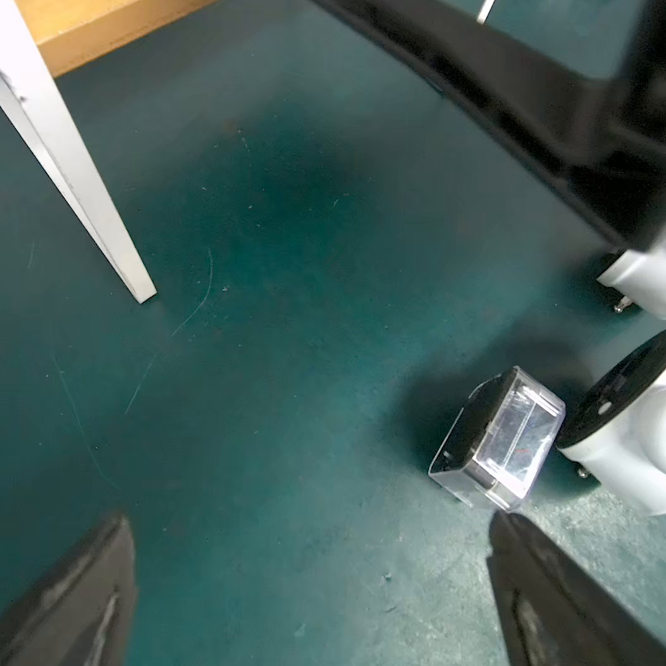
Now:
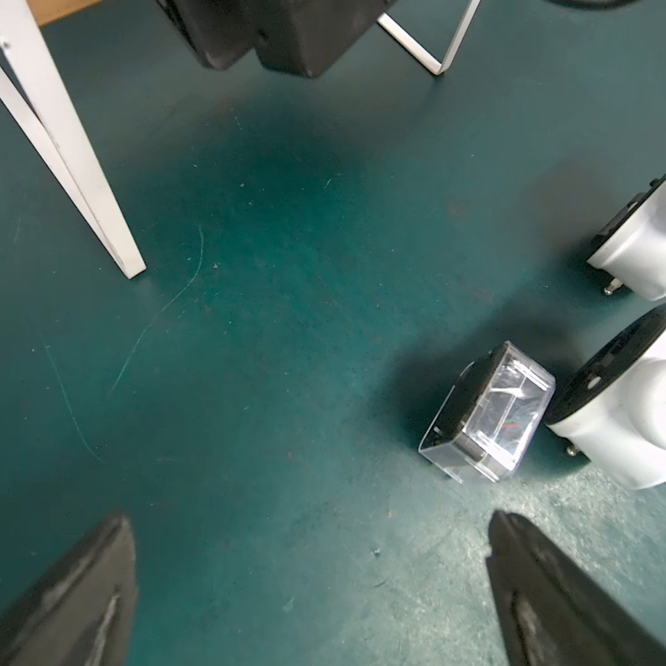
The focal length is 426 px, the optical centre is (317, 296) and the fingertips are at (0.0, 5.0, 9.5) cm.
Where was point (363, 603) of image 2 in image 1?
[374, 629]
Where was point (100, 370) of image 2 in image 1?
[112, 393]
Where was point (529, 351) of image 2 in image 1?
[538, 376]
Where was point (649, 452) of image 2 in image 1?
[661, 481]
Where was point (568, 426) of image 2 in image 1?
[579, 451]
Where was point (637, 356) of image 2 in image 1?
[648, 383]
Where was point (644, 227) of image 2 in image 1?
[655, 248]
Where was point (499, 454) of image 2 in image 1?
[510, 482]
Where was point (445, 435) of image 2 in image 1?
[456, 461]
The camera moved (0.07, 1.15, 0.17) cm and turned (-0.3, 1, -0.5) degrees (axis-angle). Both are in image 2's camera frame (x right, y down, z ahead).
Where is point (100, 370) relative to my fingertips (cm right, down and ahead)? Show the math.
Match in image 1: (112, 393)
Lens distortion: small
With the camera's turn undone = (112, 393) rotated by (0.3, -1, 0.5) degrees = (102, 390)
Shift in y = 390 − 370 = 20 px
Pixels from centre = 390 − 296 = 94 px
Depth = (focal length × move down − pixels from centre × move ahead) ÷ shift = (426 × 1.15 − 94 × 0.17) ÷ 20 = (489.9 − 15.98) ÷ 20 = 473.92 ÷ 20 = 23.7 cm
Right of the camera ≈ -12.1 cm
Down from the camera ≈ 3.9 cm
Offset = (right, down, depth) − fingertips = (-12.1, 3.9, 23.7) − (0.0, 5.0, 9.5) = (-12.1, -1.1, 14.2) cm
Between the fingers? no
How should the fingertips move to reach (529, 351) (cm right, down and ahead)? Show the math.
Match in image 1: (538, 376)
Lens distortion: small, but non-square pixels can throw off triangulation
Depth by eye ≈ 27.3 cm
Right of the camera = (x − centre x) × depth ÷ focal length = (529 − 317) × 27.3 ÷ 426 = 13.6 cm
Down from the camera = (y − centre y) × depth ÷ focal length = (351 − 296) × 27.3 ÷ 426 = 3.5 cm
Offset = (right, down, depth) − fingertips = (13.6, 3.5, 27.3) − (0.0, 5.0, 9.5) = (13.6, -1.5, 17.8) cm
Between the fingers? no
